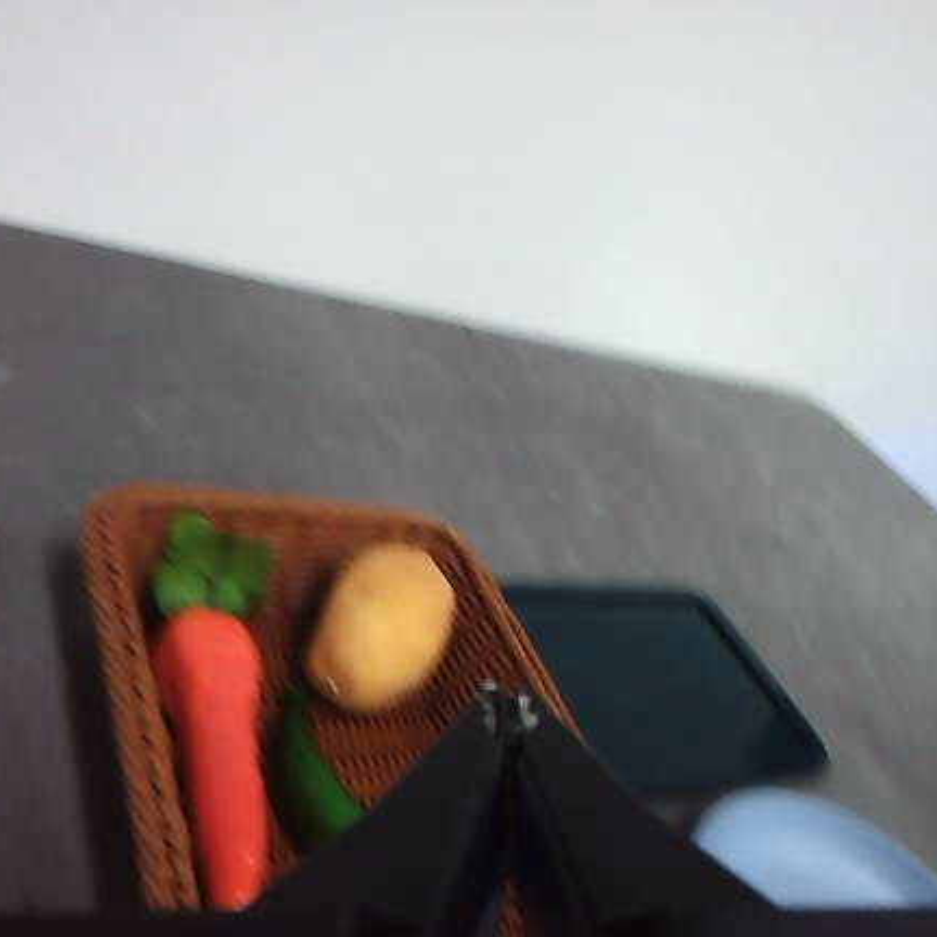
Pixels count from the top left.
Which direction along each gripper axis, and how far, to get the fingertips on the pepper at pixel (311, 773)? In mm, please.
The hand-frame displacement from the fingertips to the pepper at pixel (311, 773) is 78 mm to the left, 159 mm down and 217 mm forward.
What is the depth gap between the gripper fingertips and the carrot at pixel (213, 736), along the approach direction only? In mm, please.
About 211 mm, forward only.
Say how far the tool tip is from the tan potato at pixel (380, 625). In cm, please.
About 30.4 cm from the tan potato at pixel (380, 625).
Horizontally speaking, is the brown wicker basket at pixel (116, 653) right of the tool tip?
no
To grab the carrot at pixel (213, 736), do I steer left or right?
Left, no doubt.
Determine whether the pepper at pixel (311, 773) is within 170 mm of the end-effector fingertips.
no
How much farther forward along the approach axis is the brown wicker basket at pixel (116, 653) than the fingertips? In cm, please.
Looks like 20.8 cm.
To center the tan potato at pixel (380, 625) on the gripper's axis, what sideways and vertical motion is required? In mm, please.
The in-plane displacement from the gripper axis to the tan potato at pixel (380, 625) amounts to 56 mm to the left and 122 mm down.
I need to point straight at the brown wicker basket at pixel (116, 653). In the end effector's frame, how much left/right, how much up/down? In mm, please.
Aligning the claw with the brown wicker basket at pixel (116, 653) in gripper coordinates takes 144 mm to the left and 101 mm down.
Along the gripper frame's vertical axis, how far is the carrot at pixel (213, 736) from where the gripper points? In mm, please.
In the gripper frame, the vertical correction needed to align with the carrot at pixel (213, 736) is 138 mm down.
